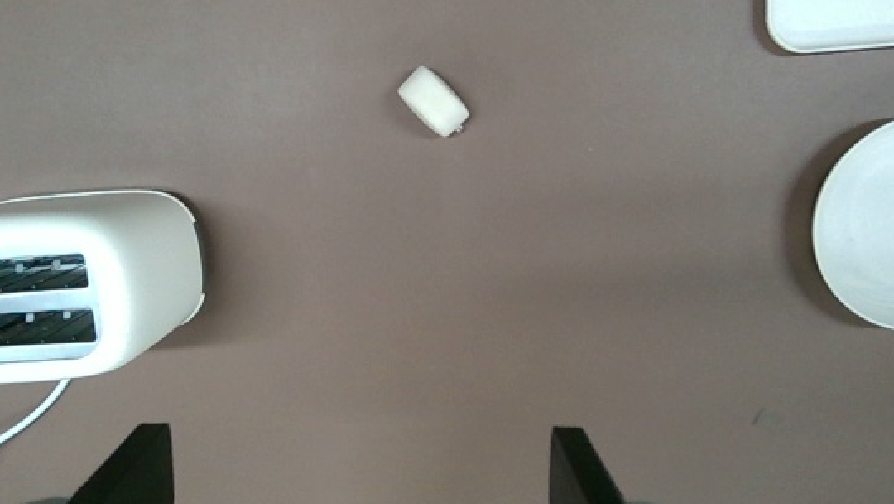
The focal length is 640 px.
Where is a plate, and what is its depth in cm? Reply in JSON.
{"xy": [868, 227], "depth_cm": 59.4}
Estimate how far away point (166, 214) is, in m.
0.576
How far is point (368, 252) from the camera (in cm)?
62.2
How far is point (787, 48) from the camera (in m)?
0.576
